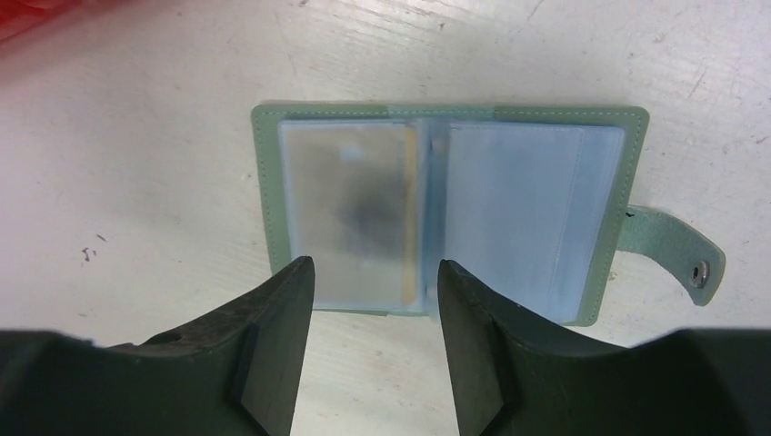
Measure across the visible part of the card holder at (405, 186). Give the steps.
Actual size ≈ 16.3 cm
Opposite edges: (262, 212), (627, 216)
Apparent size = √((627 − 262)² + (216 − 212)²) = 365 px
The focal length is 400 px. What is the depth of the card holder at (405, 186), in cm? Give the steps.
Depth = focal length × actual size / apparent size = 400 × 16.3 / 365 = 17.9 cm
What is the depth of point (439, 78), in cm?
15.9
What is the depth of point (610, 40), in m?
0.15
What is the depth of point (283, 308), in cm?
10.1
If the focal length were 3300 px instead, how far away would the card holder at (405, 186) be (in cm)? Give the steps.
Depth = focal length × actual size / apparent size = 3300 × 16.3 / 365 = 147.4 cm
